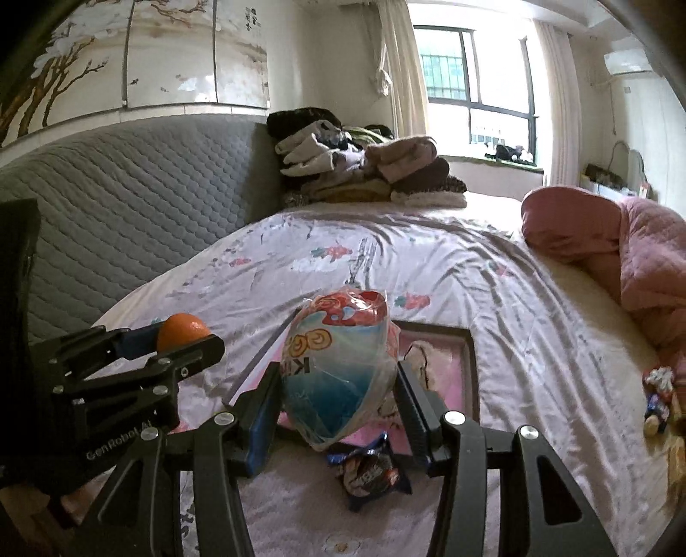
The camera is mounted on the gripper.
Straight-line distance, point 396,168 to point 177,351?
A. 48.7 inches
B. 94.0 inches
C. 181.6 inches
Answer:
A
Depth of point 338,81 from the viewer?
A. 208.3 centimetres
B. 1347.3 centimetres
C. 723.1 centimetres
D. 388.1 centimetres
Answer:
A
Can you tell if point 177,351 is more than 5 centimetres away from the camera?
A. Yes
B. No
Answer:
A
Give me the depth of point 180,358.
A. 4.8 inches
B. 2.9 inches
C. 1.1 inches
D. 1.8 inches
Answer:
A
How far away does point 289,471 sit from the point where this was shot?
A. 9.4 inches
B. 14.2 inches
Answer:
A
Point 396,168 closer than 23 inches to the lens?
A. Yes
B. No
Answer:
B
